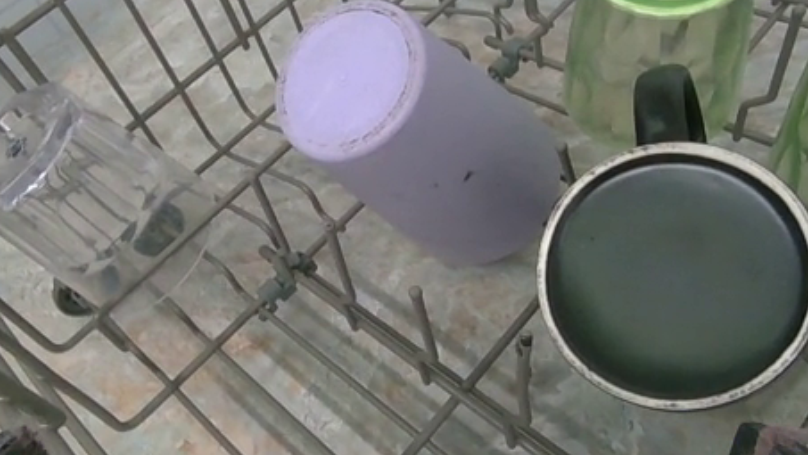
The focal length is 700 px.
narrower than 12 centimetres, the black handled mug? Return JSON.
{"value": true}
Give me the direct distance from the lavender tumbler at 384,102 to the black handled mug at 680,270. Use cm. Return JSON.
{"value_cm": 10.5}
